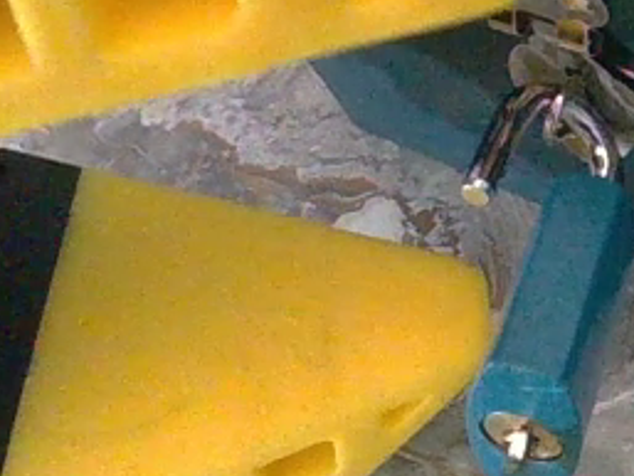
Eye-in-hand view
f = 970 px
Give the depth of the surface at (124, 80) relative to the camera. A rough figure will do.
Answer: Approximately 6 cm
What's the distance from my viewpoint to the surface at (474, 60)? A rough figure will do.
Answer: Approximately 13 cm
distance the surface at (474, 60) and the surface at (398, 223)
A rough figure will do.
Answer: Approximately 5 cm
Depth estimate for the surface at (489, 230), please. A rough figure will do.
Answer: Approximately 17 cm
